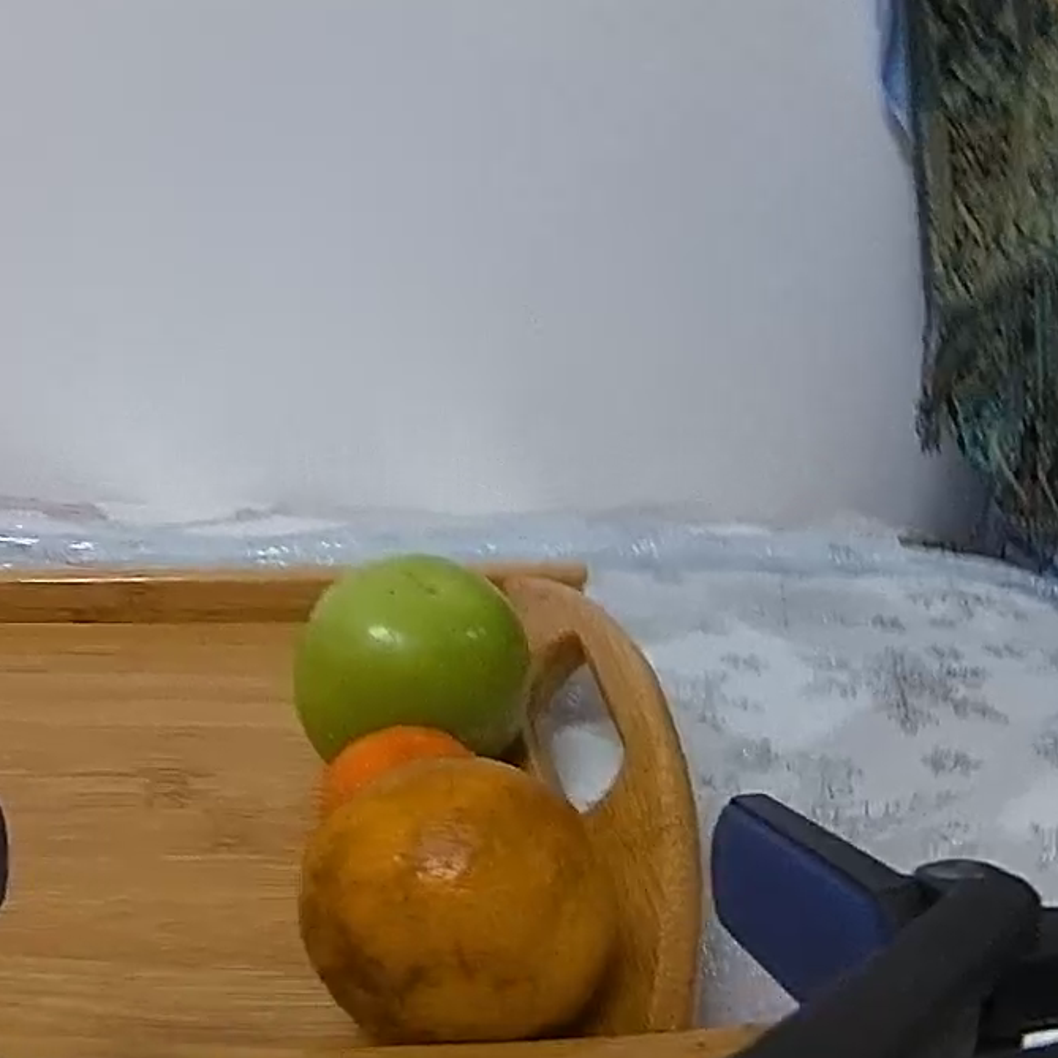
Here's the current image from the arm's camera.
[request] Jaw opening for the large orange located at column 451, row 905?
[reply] Approximately 50 mm.
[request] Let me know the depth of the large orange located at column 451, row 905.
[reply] Approximately 173 mm.
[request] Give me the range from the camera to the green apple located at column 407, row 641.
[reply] About 270 mm.
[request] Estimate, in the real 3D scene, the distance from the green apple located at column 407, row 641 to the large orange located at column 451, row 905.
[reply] 102 mm or so.
